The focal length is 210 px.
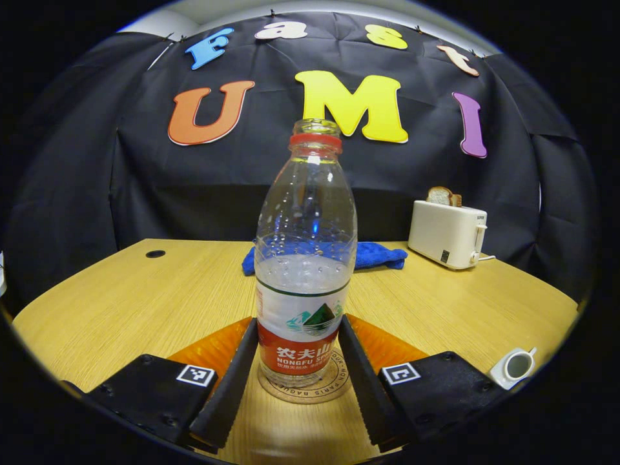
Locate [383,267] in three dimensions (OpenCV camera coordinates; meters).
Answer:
(0.156, 0.083, 0.410)

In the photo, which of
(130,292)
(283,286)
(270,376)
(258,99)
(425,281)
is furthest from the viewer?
(258,99)

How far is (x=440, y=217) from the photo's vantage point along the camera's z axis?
1.388 ft

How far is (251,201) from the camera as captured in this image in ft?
1.984

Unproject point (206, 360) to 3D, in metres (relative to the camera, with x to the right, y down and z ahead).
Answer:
(-0.052, 0.073, 0.076)

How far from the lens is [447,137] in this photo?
571 mm

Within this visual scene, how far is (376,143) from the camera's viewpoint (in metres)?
0.571

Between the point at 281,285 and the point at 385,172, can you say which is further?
the point at 385,172

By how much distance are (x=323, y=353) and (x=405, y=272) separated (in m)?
0.326

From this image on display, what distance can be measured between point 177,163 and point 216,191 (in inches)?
7.44

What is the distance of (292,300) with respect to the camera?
0.323 ft

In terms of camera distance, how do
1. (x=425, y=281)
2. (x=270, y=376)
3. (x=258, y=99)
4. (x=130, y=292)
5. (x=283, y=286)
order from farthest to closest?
1. (x=258, y=99)
2. (x=425, y=281)
3. (x=130, y=292)
4. (x=270, y=376)
5. (x=283, y=286)

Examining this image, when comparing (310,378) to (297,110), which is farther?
(297,110)

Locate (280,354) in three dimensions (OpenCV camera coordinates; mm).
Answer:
(-18, 87, 109)

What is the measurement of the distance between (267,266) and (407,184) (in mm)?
640

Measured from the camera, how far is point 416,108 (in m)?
0.540

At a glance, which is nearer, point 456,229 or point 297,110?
point 456,229

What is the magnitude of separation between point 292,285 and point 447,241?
17.50 inches

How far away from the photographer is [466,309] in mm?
234

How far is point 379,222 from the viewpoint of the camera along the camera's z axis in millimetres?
636

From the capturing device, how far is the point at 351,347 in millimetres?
103

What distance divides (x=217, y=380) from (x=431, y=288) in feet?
1.188

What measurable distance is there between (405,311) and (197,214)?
63.9 cm
